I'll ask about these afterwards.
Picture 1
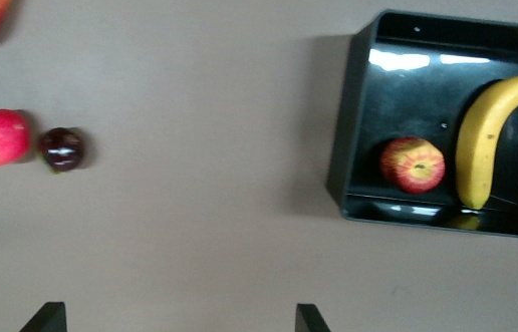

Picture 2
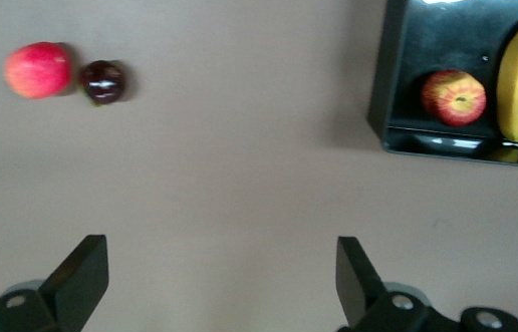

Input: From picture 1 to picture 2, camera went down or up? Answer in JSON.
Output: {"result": "down"}
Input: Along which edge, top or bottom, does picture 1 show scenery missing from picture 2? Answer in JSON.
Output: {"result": "top"}
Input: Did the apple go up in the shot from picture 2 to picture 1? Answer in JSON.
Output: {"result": "no"}
